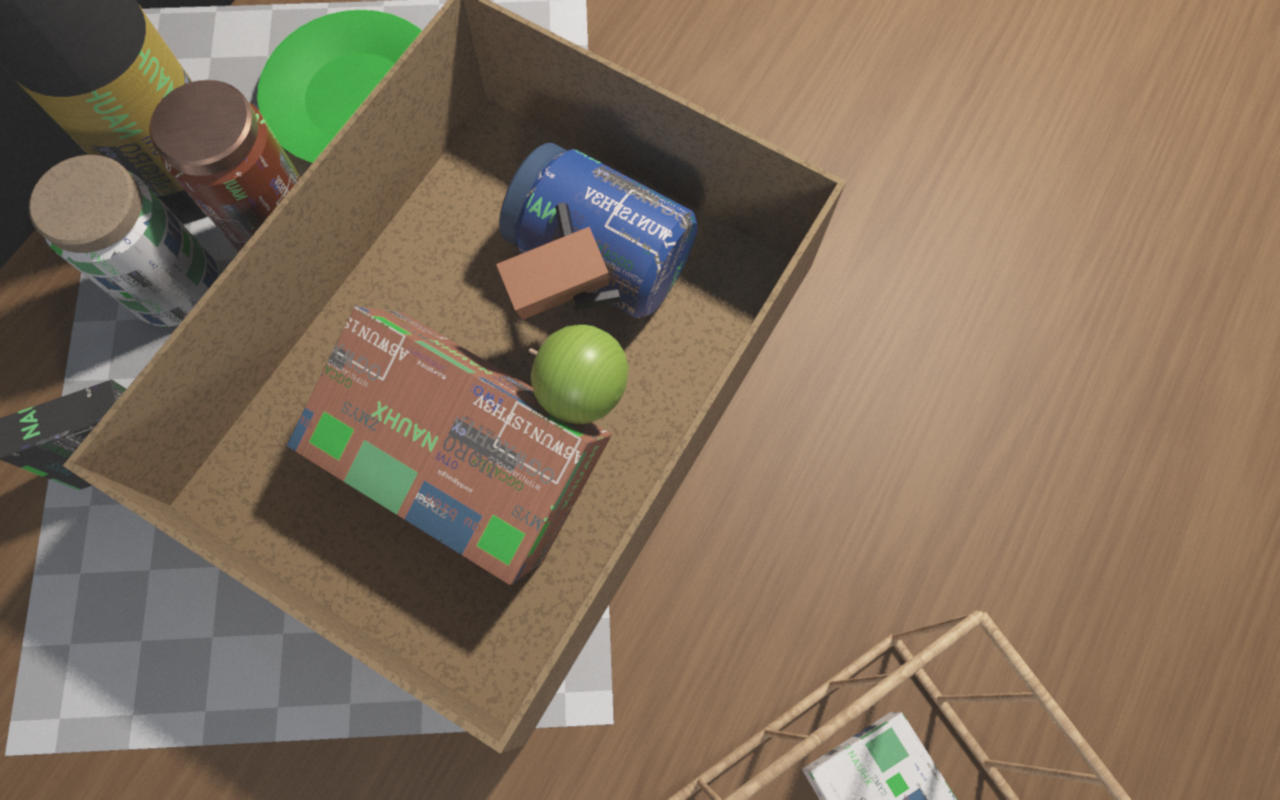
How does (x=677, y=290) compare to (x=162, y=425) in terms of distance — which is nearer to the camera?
(x=162, y=425)

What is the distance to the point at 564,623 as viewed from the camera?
0.615 m

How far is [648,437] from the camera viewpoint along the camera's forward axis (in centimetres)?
65.6

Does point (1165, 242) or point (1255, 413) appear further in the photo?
point (1165, 242)

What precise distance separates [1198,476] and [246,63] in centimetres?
80.1

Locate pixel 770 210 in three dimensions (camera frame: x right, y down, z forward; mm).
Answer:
(94, -136, 660)

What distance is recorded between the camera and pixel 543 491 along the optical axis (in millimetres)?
557

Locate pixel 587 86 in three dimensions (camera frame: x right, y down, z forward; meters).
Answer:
(-0.037, -0.222, 0.651)

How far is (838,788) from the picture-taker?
1.839 feet

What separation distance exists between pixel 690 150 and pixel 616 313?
0.424 ft

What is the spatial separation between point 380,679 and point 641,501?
20.9 centimetres

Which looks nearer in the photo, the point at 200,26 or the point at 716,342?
the point at 716,342

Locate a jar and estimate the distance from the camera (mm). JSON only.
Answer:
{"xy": [122, 238], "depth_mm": 580}

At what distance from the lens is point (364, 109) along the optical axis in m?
0.604

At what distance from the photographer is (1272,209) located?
2.373ft

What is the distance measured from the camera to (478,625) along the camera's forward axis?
0.614 meters

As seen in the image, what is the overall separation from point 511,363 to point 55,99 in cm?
32.7

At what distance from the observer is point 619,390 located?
55.8 cm
